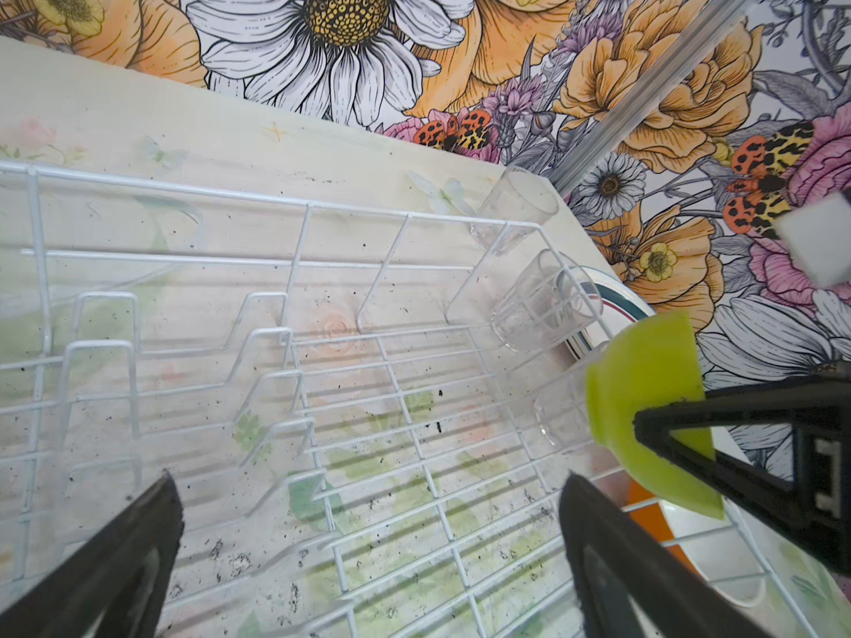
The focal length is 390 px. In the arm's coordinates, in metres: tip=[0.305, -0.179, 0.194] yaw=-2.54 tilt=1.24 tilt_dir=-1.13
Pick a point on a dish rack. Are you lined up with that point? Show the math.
Dish rack: pixel (243, 412)
Where the gripper would land if lowered straight down: (231, 595)
Offset right in the image ≈ -0.014 m (measured parallel to the ground, though from here the point appears right of the landing spot)
Offset up in the image ≈ 0.096 m
Image right, in the arm's axes = (cos(yaw), sin(yaw)) = (cos(-2.54), sin(-2.54)) = (-0.824, -0.566)
Image up, in the arm's axes = (-sin(yaw), cos(yaw)) = (0.566, -0.824)
Move = offset right × image right + offset up × image up = -0.014 × (-0.824, -0.566) + 0.096 × (0.566, -0.824) = (0.066, -0.071) m
Goal = tip + move = (0.305, -0.179) + (0.066, -0.071) = (0.371, -0.250) m
Distance to move = √(0.066² + (-0.071)²) = 0.097 m
Lined up (within 0.02 m)? 0.097 ≥ 0.02, so no
